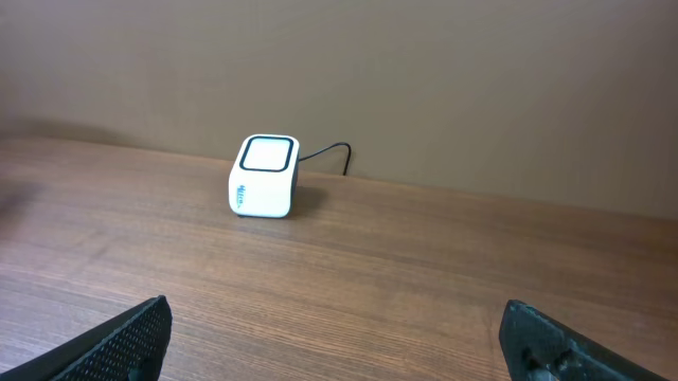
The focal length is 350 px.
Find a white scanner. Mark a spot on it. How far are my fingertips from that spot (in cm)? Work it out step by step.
Where the fingertips would meet: pixel (334, 315), depth ~ 9.5 cm
White scanner: pixel (262, 180), depth ~ 48.2 cm
Ahead = object depth - fingertip depth = 48.2 - 9.5 = 38.7 cm
Right of the fingertips ~ -10.3 cm
Down from the fingertips ~ -4.8 cm
Total distance = sqrt(ahead**2 + right**2 + down**2) = sqrt(38.7**2 + (-10.3)**2 + (-4.8)**2) = 40.3 cm
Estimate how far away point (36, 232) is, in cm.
43.9
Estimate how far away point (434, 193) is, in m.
0.60
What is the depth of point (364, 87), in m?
0.58
